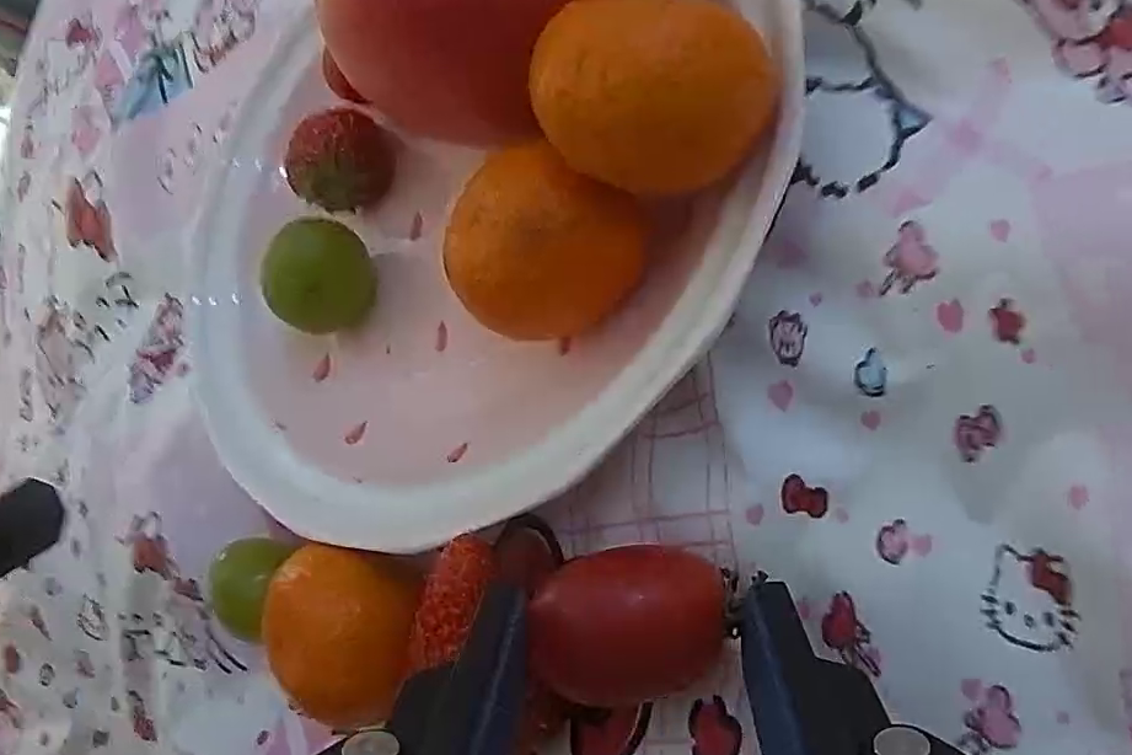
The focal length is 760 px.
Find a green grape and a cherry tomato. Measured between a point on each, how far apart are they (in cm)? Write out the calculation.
Green grape: pixel (242, 582), depth ≈ 17.5 cm
Cherry tomato: pixel (626, 625), depth ≈ 12.8 cm
Gap across the image ≈ 10.0 cm
Depth gap = 17.5 - 12.8 = 4.7 cm
Total distance = √(gap across the image² + depth gap²) = √(10.0² + 4.7²) = 11.0 cm
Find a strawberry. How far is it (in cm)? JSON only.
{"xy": [451, 588], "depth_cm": 13.7}
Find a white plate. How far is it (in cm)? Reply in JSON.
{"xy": [371, 483], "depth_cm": 17.4}
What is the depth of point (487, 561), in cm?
14.0
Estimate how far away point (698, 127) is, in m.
0.123
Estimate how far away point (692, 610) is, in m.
0.129
